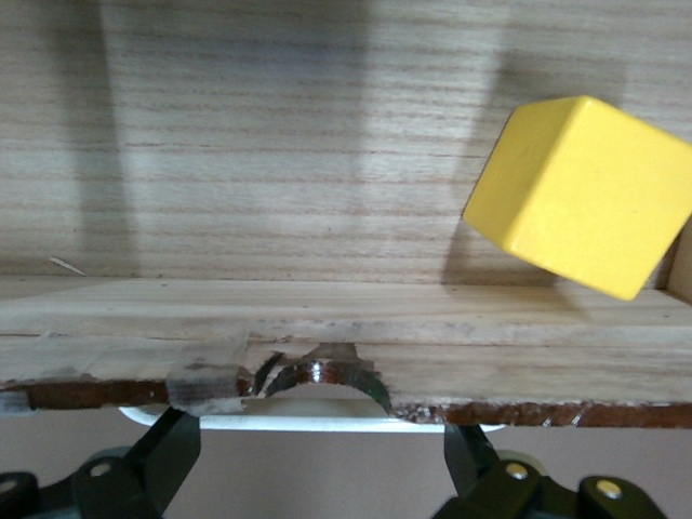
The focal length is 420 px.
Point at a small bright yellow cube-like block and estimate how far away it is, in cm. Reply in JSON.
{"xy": [582, 194], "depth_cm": 12.3}
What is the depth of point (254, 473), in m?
0.339
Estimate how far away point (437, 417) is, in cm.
12.3
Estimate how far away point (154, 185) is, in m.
0.169
